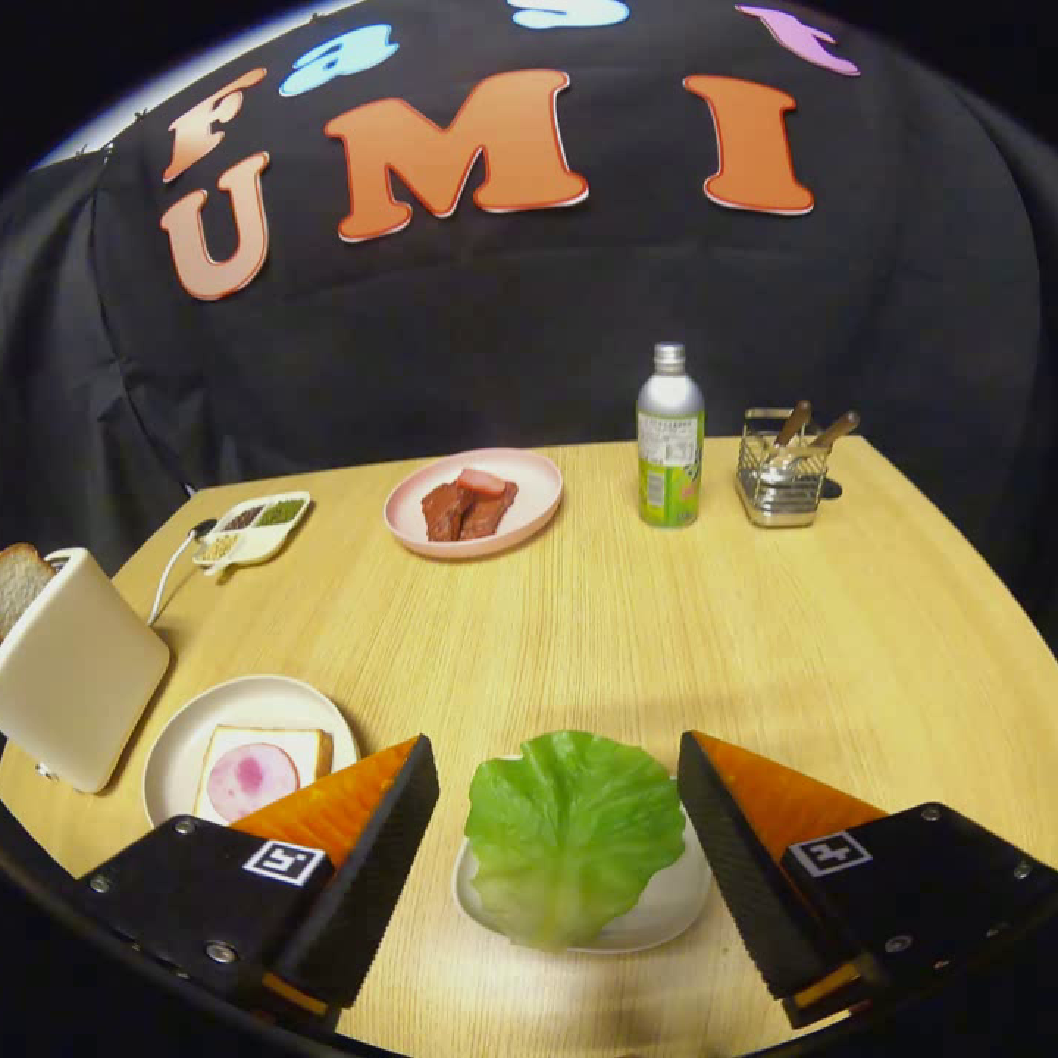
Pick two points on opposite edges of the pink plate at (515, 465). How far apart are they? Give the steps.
Actual span ≈ 20.3 cm
Opposite edges: (387, 523), (562, 484)
Span in the image = sqrt((562 - 387)^2 + (523 - 484)^2) = 179 px
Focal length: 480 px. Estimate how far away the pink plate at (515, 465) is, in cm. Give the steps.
Depth = focal length * actual span / span in the image = 480 * 20.3 / 179 = 54.4 cm
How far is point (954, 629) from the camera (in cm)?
29.6
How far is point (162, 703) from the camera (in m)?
0.33
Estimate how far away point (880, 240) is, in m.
0.42
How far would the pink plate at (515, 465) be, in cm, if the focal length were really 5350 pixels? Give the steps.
Depth = focal length * actual span / span in the image = 5350 * 20.3 / 179 = 606.7 cm
